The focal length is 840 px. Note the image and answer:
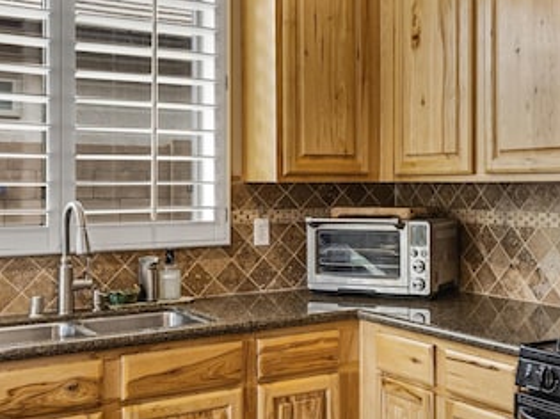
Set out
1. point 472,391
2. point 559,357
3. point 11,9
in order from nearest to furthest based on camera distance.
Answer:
1. point 559,357
2. point 472,391
3. point 11,9

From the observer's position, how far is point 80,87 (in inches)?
125

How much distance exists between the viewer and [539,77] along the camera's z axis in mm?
2691

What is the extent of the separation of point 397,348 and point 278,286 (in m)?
0.87

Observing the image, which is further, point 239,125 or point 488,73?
point 239,125

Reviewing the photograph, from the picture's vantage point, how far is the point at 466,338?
251cm

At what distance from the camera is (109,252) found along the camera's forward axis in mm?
3262

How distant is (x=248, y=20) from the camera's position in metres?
3.47

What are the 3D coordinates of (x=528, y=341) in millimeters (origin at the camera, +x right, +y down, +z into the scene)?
(713, 380, 2361)

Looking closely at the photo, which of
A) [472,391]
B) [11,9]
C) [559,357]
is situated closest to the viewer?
[559,357]

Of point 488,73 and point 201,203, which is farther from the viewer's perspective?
point 201,203

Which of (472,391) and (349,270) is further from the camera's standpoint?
(349,270)

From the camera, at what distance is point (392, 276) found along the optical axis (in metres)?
3.26

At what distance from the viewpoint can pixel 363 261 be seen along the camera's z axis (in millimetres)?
3329

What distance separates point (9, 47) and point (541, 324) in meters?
2.05

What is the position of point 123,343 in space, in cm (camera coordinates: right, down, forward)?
(-47, 41, 265)

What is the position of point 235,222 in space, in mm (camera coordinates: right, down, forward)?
(-179, 54, 3505)

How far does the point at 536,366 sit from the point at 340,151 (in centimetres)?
141

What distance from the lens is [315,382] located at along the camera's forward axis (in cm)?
297

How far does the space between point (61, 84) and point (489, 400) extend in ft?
6.09

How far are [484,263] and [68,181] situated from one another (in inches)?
64.4

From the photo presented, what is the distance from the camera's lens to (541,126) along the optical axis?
2.68 meters

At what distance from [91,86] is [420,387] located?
1.62m
